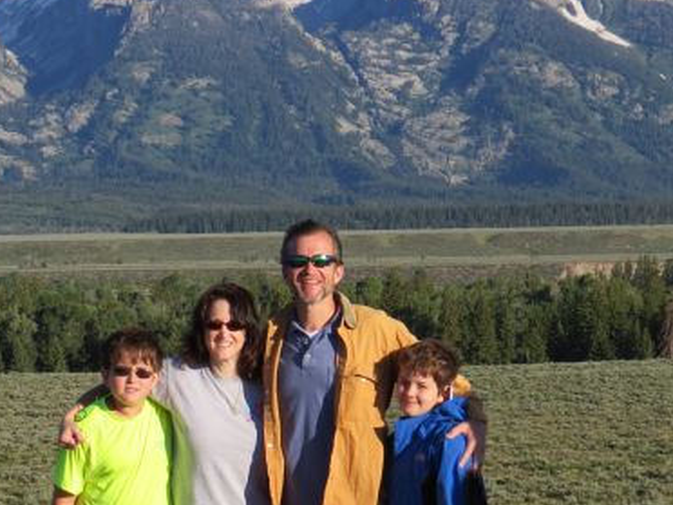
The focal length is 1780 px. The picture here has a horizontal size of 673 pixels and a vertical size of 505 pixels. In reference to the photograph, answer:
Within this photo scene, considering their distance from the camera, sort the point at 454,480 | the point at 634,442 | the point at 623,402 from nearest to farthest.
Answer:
the point at 454,480 → the point at 634,442 → the point at 623,402

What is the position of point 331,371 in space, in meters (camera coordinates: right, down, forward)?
(-0.02, 0.56, 8.26)

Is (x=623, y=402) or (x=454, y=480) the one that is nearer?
(x=454, y=480)

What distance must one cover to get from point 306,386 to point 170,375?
2.11 ft

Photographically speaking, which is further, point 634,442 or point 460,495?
point 634,442

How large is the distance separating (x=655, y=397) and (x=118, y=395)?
4878 centimetres

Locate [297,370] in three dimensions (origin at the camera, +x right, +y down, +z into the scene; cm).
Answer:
(-18, 55, 826)

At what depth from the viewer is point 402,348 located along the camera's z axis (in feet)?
27.4

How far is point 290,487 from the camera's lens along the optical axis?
8.30 m

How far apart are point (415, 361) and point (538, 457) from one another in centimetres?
3039

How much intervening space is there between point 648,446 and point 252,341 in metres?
33.3

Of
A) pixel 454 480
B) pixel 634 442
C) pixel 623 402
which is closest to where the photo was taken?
pixel 454 480

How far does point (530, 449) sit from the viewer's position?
130 ft

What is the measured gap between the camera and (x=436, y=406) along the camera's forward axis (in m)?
8.31

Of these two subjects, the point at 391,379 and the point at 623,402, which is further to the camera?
the point at 623,402

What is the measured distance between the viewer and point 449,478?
26.8 ft

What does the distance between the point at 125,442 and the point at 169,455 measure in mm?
267

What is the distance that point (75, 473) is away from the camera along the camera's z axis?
8209 millimetres

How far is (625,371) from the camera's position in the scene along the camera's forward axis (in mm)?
70001

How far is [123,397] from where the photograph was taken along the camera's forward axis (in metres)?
8.17

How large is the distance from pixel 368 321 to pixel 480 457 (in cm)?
85

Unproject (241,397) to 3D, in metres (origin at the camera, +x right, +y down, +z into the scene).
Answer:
(-0.45, 0.68, 8.32)

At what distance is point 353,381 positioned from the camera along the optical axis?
8.19m
